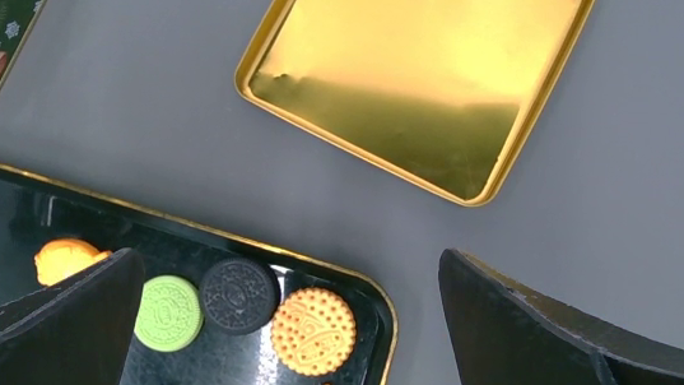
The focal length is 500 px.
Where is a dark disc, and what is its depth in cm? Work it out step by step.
Position in the image: (238, 292)
Edge pixels: (201, 297), (278, 297)
Span in the image = 278 - 201 = 77 px
Real span ≈ 4.5 cm
Depth = focal length · real span / span in the image = 500 · 4.5 / 77 = 29.2 cm
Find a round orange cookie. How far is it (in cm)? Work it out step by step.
Position in the image: (313, 330)
Edge pixels: (313, 287), (313, 376)
Span in the image = 376 - 287 = 89 px
Real span ≈ 4.9 cm
Depth = focal length · real span / span in the image = 500 · 4.9 / 89 = 27.5 cm
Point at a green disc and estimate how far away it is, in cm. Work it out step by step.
Position in the image: (168, 311)
Edge pixels: (162, 352), (179, 276)
Span in the image = √((179 - 162)² + (352 - 276)²) = 78 px
Real span ≈ 4.5 cm
Depth = focal length · real span / span in the image = 500 · 4.5 / 78 = 28.8 cm
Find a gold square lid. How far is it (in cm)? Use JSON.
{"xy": [422, 63], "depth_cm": 31.0}
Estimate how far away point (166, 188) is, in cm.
32.0
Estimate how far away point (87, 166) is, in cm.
32.9
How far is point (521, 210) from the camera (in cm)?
29.0
